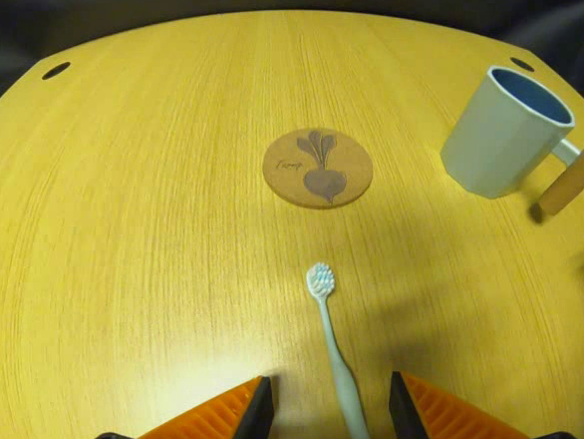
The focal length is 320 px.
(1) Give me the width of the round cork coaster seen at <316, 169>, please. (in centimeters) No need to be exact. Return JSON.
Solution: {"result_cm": 8}
